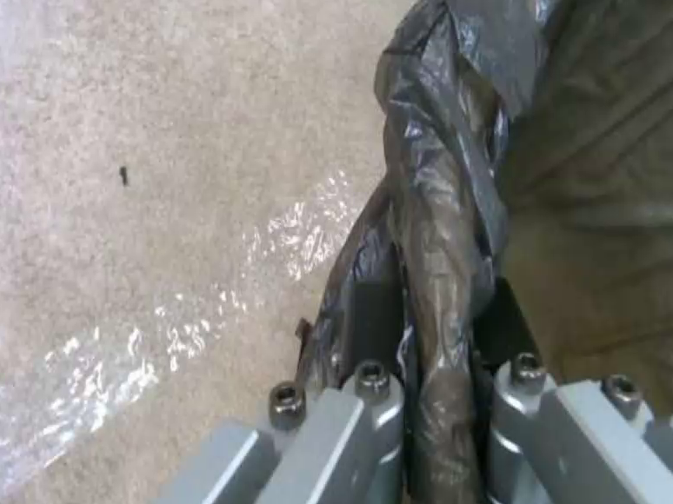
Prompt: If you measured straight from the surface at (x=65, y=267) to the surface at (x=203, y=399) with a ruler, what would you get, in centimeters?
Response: About 10.1 cm, straight-line.

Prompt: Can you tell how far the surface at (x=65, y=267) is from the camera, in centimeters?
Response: I'd estimate 26.6 cm.

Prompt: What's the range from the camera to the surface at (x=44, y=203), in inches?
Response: It's 10.6 in away.

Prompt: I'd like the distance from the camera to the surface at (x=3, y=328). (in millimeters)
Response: The depth is 251 mm.

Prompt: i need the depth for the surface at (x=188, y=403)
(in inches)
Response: Estimated at 10.6 in.

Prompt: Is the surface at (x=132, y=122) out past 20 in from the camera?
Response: no

